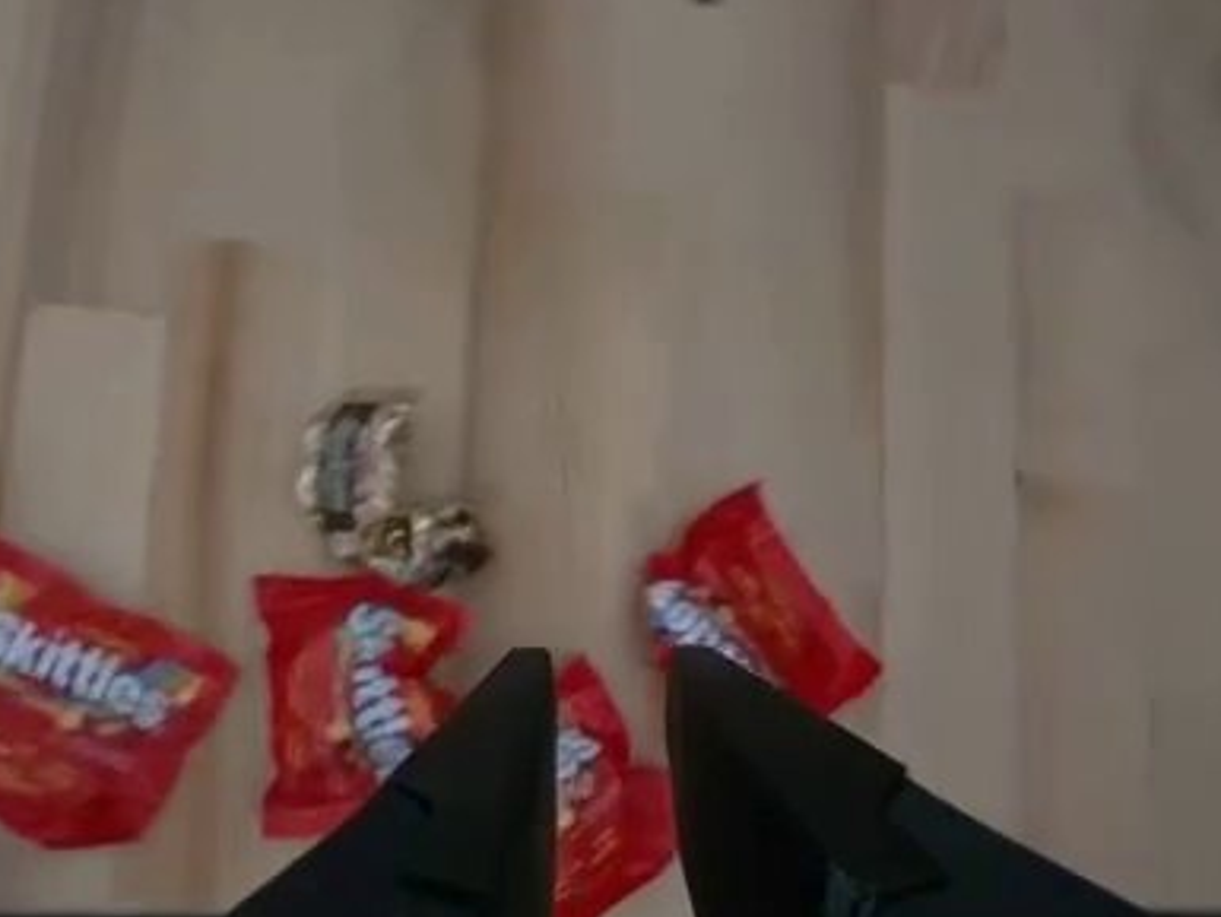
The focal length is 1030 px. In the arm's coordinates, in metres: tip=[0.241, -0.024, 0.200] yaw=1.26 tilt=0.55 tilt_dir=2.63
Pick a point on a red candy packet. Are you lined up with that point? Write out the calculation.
Red candy packet: at (45, 715)
Going straight down, the gripper lands at: (455, 707)
Error right in the picture ≈ -0.116 m
Error up in the picture ≈ -0.003 m
Picture right, in the arm's axes = (cos(yaw), sin(yaw)) = (cos(1.26), sin(1.26)) = (0.306, 0.952)
Picture up, in the arm's axes = (-sin(yaw), cos(yaw)) = (-0.952, 0.306)
Move = error right × picture right + error up × picture up = -0.116 × (0.306, 0.952) + (-0.003) × (-0.952, 0.306) = (-0.033, -0.111) m
New position = tip + move = (0.241, -0.024) + (-0.033, -0.111) = (0.208, -0.135) m
Distance to move = √((-0.033)² + (-0.111)²) = 0.116 m
Lined up (within 0.02 m)? 0.116 ≥ 0.02, so no
